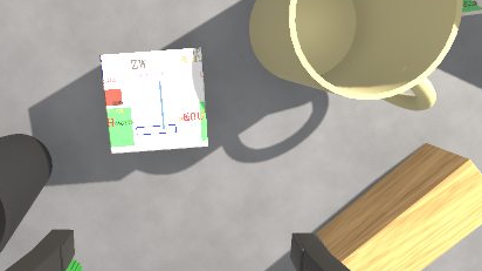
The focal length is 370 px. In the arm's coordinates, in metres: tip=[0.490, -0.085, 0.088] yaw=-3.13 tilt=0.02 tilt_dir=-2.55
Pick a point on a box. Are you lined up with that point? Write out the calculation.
Box: at (155, 100)
Spot straight below the gripper: (182, 151)
Error right in the picture: about -0.018 m
Error up in the picture: about 0.052 m
Picture right, in the arm's axes = (cos(yaw), sin(yaw)) = (cos(-3.13), sin(-3.13)) = (-1.000, -0.012)
Picture up, in the arm's axes = (-sin(yaw), cos(yaw)) = (0.012, -1.000)
Move = error right * picture right + error up * picture up = -0.018 * (-1.000, -0.012) + 0.052 * (0.012, -1.000) = (0.019, -0.052) m
Target = tip + move = (0.490, -0.085) + (0.019, -0.052) = (0.509, -0.137) m
Length of the move = sqrt(0.019^2 + (-0.052)^2) = 0.055 m
Lined up (within 0.02 m)? 0.055 >= 0.02, so no
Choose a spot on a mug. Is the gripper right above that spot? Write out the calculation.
Mug: at (363, 14)
Spot straight below the gripper: (182, 151)
Error right in the picture: about 0.136 m
Error up in the picture: about 0.113 m
Picture right, in the arm's axes = (cos(yaw), sin(yaw)) = (cos(-3.13), sin(-3.13)) = (-1.000, -0.012)
Picture up, in the arm's axes = (-sin(yaw), cos(yaw)) = (0.012, -1.000)
Move = error right * picture right + error up * picture up = 0.136 * (-1.000, -0.012) + 0.113 * (0.012, -1.000) = (-0.135, -0.115) m
Target = tip + move = (0.490, -0.085) + (-0.135, -0.115) = (0.355, -0.200) m
Length of the move = sqrt((-0.135)^2 + (-0.115)^2) = 0.177 m
Lined up (within 0.02 m)? 0.177 >= 0.02, so no
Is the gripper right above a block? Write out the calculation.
Block: at (411, 218)
Spot straight below the gripper: (182, 151)
Error right in the picture: about 0.173 m
Error up in the picture: about -0.037 m
Picture right, in the arm's axes = (cos(yaw), sin(yaw)) = (cos(-3.13), sin(-3.13)) = (-1.000, -0.012)
Picture up, in the arm's axes = (-sin(yaw), cos(yaw)) = (0.012, -1.000)
Move = error right * picture right + error up * picture up = 0.173 * (-1.000, -0.012) + (-0.037) * (0.012, -1.000) = (-0.173, 0.035) m
Target = tip + move = (0.490, -0.085) + (-0.173, 0.035) = (0.317, -0.050) m
Length of the move = sqrt((-0.173)^2 + 0.035^2) = 0.177 m
Lined up (within 0.02 m)? 0.177 >= 0.02, so no
